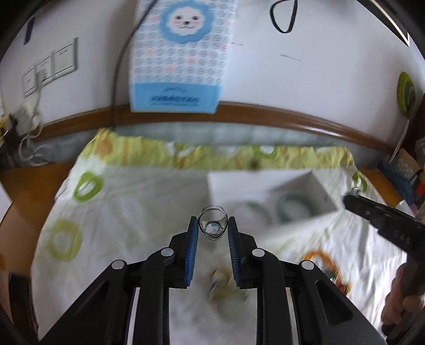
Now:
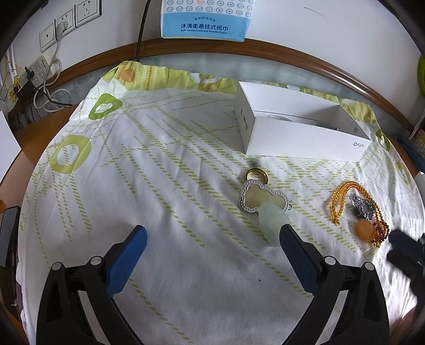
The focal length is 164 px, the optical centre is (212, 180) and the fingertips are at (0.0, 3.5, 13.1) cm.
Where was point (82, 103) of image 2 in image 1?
[66, 182]
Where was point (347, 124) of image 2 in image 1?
[318, 190]
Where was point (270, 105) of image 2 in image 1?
[238, 191]
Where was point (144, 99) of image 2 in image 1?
[122, 180]
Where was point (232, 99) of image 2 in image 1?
[204, 181]
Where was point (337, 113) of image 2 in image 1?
[308, 180]
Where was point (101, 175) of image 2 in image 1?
[97, 269]
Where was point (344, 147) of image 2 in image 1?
[310, 226]
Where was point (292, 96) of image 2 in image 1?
[261, 178]
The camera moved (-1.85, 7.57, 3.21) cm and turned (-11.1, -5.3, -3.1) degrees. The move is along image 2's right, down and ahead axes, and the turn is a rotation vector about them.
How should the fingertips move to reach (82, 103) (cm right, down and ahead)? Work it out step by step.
In image 1: (66, 182)
Lens distortion: too large to triangulate
Estimated depth ≈ 17.6 cm
Right of the camera ≈ -20.8 cm
Down from the camera ≈ -12.3 cm
From the fingertips = (right, down, depth) − fingertips = (-20.8, -12.3, 17.6) − (0.0, 3.5, 13.1) = (-20.8, -15.8, 4.5) cm
Between the fingers? no
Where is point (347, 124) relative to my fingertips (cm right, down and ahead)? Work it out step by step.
In image 1: (318, 190)
Lens distortion: too large to triangulate
Estimated depth ≈ 18.3 cm
Right of the camera ≈ 21.4 cm
Down from the camera ≈ -8.9 cm
From the fingertips = (right, down, depth) − fingertips = (21.4, -8.9, 18.3) − (0.0, 3.5, 13.1) = (21.4, -12.4, 5.2) cm
Between the fingers? no
